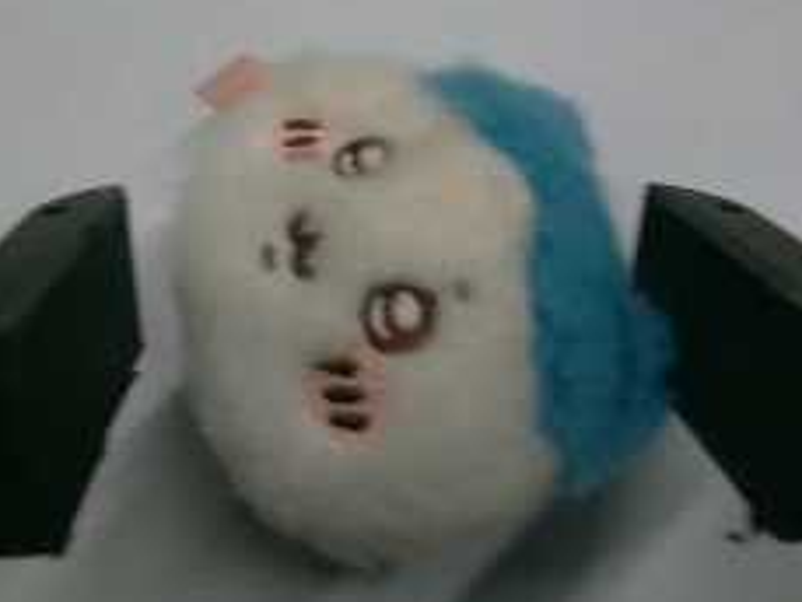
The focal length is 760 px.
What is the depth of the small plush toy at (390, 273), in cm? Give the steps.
Physical size: about 6.1 cm
Opposite edges: (303, 58), (494, 528)
Apparent size = sqrt((494 - 303)^2 + (528 - 58)^2) = 507 px
Distance = focal length * physical size / apparent size = 760 * 6.1 / 507 = 9.1 cm
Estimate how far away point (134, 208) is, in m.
0.12
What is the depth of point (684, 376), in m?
0.09
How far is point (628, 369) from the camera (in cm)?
8.7
